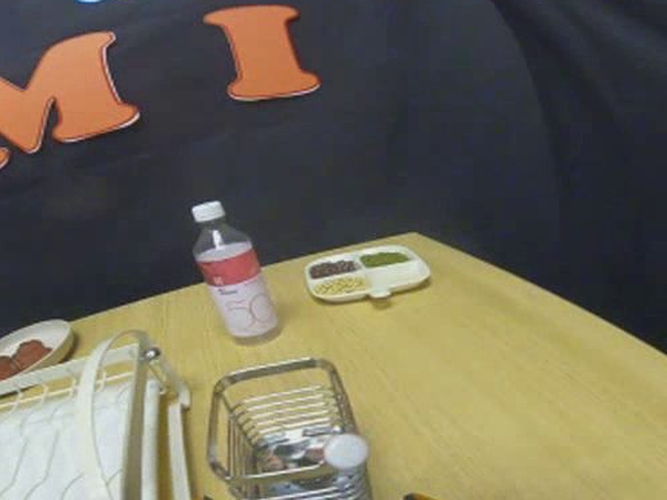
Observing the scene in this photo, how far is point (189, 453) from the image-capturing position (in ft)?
1.018

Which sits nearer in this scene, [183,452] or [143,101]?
[183,452]

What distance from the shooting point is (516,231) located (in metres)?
0.833

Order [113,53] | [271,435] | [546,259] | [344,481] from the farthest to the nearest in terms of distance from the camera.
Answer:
1. [546,259]
2. [113,53]
3. [271,435]
4. [344,481]

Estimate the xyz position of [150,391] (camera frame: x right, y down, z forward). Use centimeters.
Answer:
(-17.0, 14.4, 36.2)

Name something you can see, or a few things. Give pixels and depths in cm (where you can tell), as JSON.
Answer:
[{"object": "small metal wire basket", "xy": [290, 440]}, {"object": "white plate", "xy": [51, 341], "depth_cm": 54.2}, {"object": "clear bottle", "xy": [235, 274]}]

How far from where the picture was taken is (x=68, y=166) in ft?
2.060

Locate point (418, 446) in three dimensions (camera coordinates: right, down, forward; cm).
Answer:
(6.6, 16.2, 29.0)

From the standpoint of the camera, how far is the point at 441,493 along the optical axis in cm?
24.2

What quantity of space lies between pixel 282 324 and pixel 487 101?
1.989ft

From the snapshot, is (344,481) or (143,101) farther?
(143,101)

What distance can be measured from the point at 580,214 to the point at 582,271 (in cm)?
12.4

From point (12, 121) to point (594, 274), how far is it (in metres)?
1.046

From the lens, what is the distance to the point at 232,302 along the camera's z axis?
43.9 centimetres

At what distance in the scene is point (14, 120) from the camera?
1.881 ft

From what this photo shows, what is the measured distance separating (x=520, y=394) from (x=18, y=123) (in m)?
0.818

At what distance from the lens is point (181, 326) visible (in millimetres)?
538

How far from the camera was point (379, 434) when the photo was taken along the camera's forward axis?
31.0 cm
